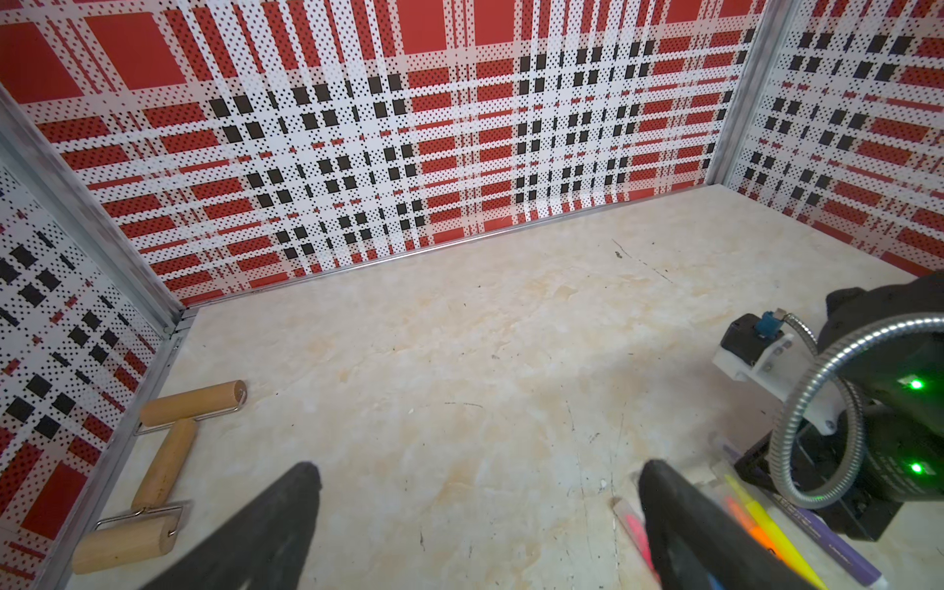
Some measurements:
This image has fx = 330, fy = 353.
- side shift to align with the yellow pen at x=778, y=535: right by 257 millimetres
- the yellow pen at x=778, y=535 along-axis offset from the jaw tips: 101 millimetres
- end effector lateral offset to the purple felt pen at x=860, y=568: right by 300 millimetres
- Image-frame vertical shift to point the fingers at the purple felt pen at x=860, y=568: down
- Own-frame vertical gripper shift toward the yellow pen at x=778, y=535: down
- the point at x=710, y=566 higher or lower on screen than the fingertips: lower
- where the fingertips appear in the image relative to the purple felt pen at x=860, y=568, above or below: above
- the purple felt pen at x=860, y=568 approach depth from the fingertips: 77 millimetres
